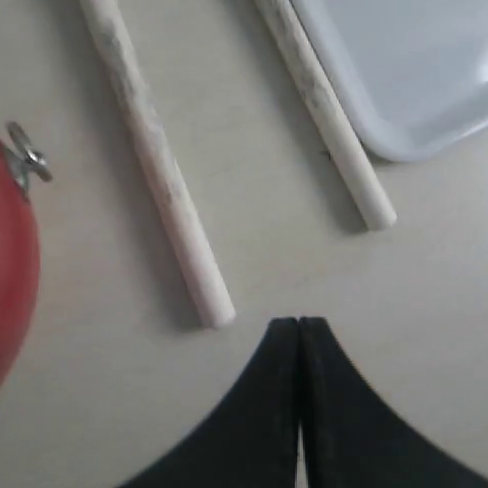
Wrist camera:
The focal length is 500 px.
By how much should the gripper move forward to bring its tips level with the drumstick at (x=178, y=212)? 9.5 cm
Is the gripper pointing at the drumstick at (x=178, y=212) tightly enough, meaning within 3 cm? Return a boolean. false
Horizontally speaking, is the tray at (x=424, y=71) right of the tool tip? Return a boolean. true
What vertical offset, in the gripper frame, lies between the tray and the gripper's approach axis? up: 5.4 cm
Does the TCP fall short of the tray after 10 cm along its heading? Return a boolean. true
